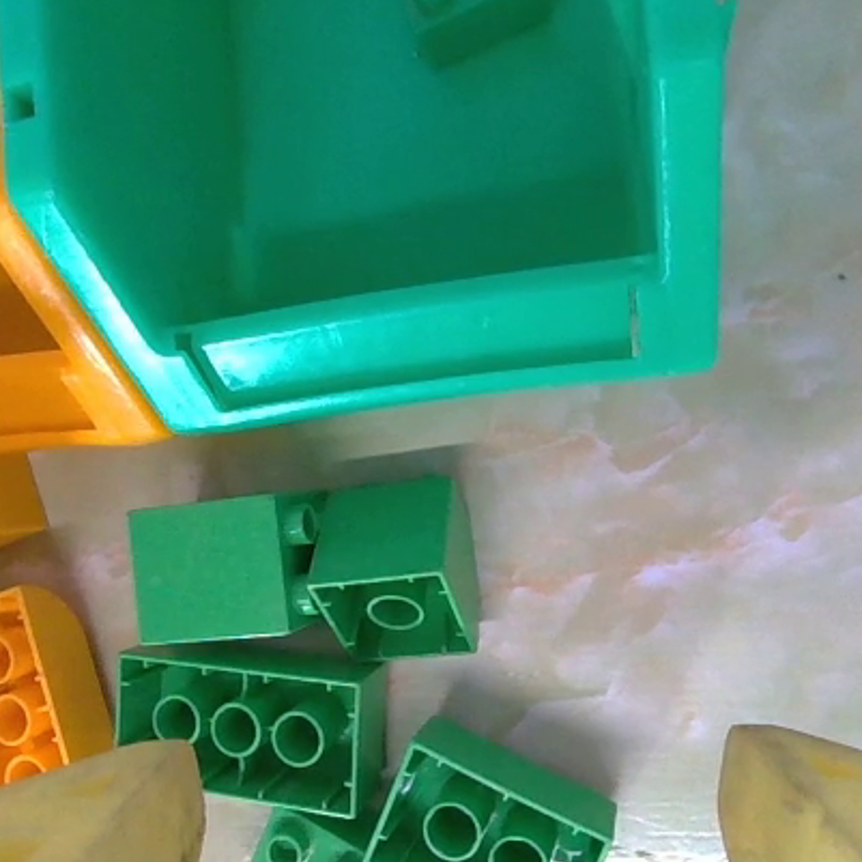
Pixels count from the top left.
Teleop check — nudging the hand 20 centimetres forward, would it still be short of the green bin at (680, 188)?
No

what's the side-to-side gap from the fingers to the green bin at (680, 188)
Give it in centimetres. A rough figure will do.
Just about 4 centimetres to the right.

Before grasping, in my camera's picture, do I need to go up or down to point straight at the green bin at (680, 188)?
Shift up.

